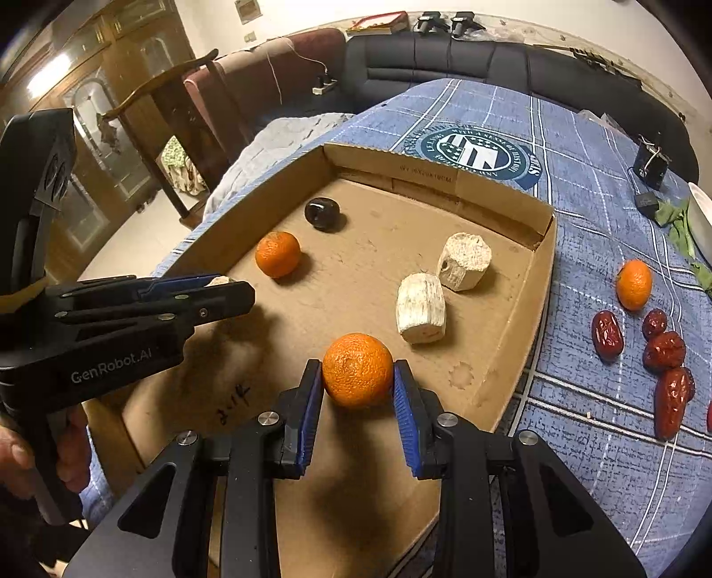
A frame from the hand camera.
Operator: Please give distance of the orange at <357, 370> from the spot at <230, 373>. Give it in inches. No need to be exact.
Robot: 3 in.
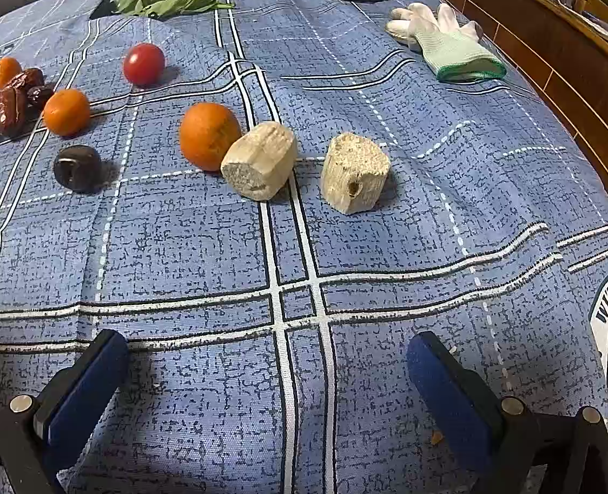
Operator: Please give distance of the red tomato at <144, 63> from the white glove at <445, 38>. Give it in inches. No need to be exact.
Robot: 9 in.
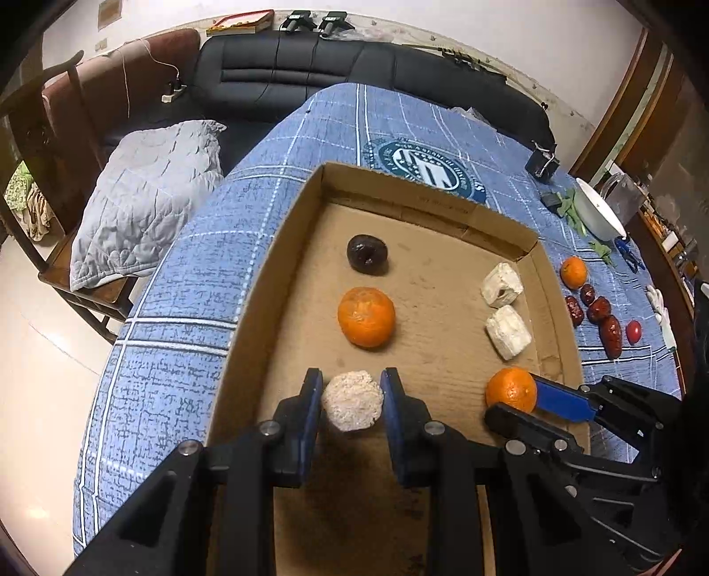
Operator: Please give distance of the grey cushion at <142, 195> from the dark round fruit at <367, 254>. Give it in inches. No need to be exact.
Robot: 20 in.
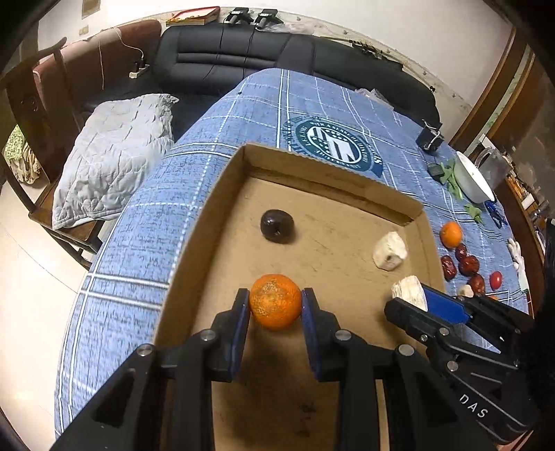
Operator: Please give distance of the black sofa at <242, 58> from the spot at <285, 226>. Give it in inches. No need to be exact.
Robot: 46 in.
